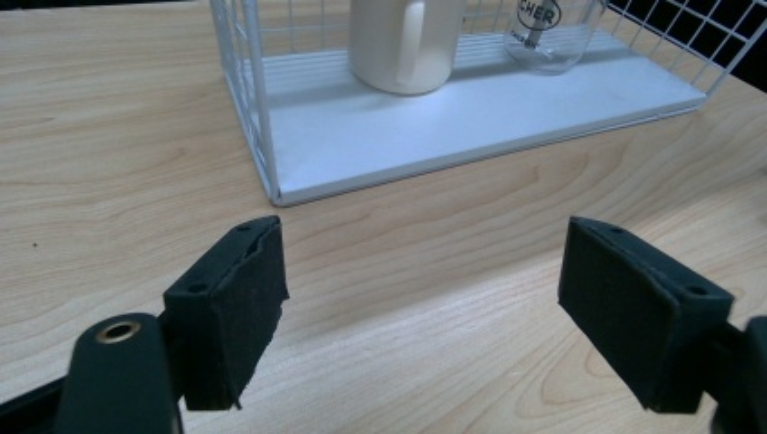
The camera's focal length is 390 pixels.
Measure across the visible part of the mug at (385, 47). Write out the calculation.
Physical span ≈ 7.8 cm
Edge pixels: (348, 47), (454, 47)
Span in pixels = 454 - 348 = 106 px
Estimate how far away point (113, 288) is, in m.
0.19
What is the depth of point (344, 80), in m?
0.30
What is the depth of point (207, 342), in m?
0.07
